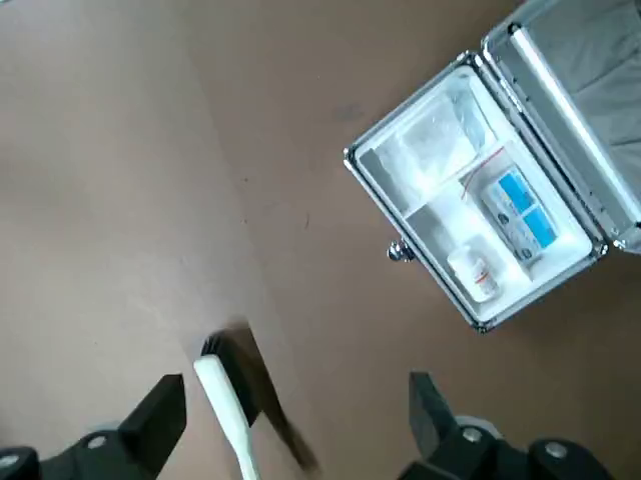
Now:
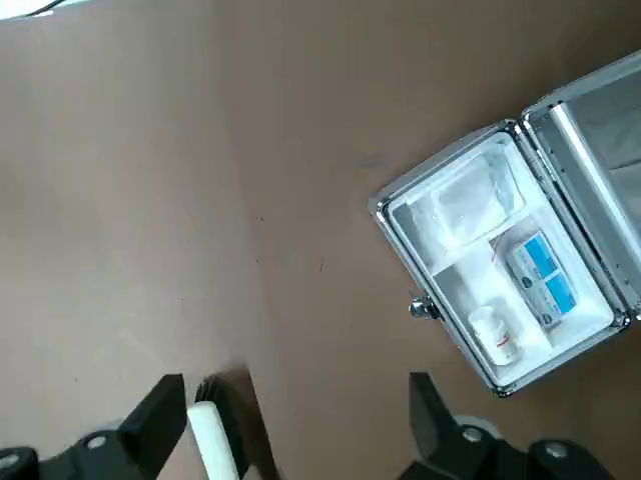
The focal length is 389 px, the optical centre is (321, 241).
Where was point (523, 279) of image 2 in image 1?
[499, 216]
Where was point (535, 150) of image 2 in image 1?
[498, 81]
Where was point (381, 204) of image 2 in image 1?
[346, 151]
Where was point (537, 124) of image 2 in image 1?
[497, 53]
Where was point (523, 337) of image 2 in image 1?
[503, 273]
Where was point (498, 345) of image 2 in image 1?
[476, 282]
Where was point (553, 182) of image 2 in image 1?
[519, 113]
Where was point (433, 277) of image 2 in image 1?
[405, 220]
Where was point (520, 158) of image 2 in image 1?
[485, 91]
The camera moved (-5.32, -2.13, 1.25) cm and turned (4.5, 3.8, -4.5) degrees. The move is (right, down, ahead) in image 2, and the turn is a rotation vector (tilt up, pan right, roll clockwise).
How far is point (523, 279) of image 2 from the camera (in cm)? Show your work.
Match in image 1: (499, 216)
Lens distortion: small
Corrected for the turn = (499, 216) rotated by (-4.5, -3.8, 4.5) degrees = (469, 259)
Parallax in x = 469 − 523 = -54 px
Pixels from centre = 469 − 321 = 148 px
Depth = (focal length × move right − pixels from centre × move ahead) / parallax = (389 × (-5.32) − 148 × 1.25) / (-54) = (-2069.48 − 185) / (-54) = -2254.48 / (-54) = 41.7 cm
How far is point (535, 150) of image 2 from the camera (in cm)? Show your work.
Match in image 1: (498, 81)
Lens distortion: small
Corrected for the turn = (498, 81) rotated by (-4.5, -3.8, 4.5) degrees = (474, 132)
Parallax in x = 474 − 535 = -61 px
Pixels from centre = 474 − 321 = 153 px
Depth = (focal length × move right − pixels from centre × move ahead) / parallax = (389 × (-5.32) − 153 × 1.25) / (-61) = (-2069.48 − 191.25) / (-61) = -2260.73 / (-61) = 37.1 cm
